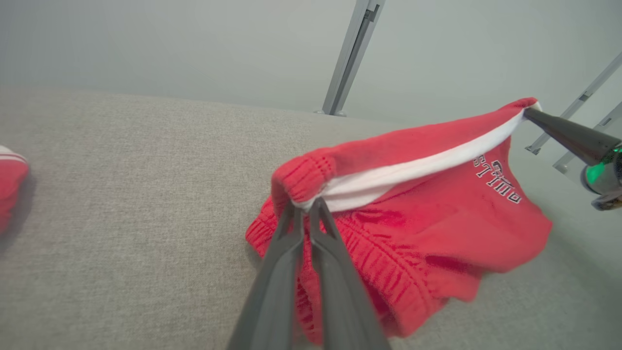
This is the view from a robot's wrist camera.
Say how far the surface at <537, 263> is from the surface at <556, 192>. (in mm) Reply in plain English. As the crow flies, the surface at <537, 263> to the surface at <556, 192> is 292 millimetres.
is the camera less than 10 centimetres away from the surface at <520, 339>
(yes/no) no
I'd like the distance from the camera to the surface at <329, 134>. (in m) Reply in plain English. The surface at <329, 134> has a depth from the camera of 0.304 metres.
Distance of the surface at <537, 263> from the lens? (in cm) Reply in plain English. The estimated depth of the surface at <537, 263> from the camera is 22.9 centimetres.
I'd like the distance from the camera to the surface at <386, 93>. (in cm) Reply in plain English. The camera is separated from the surface at <386, 93> by 68.9 centimetres.
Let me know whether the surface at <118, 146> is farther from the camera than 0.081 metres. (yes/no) yes
